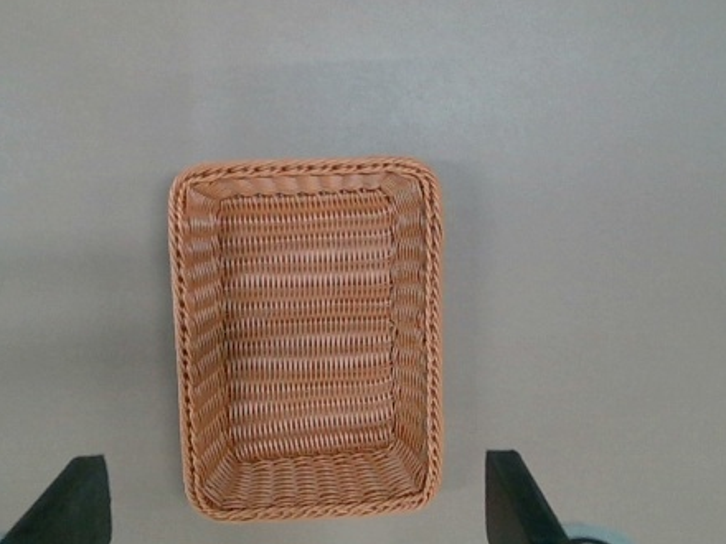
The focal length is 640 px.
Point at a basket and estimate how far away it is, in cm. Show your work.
Location: (306, 261)
Edges: (302, 161), (317, 516)
Apparent size = √((317 - 302)² + (516 - 161)²) = 355 px
True size ≈ 34.3 cm
Depth = focal length · true size / apparent size = 640 · 34.3 / 355 = 61.8 cm
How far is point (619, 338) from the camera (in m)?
0.657
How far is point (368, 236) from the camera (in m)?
0.630
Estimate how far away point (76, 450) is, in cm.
64.4
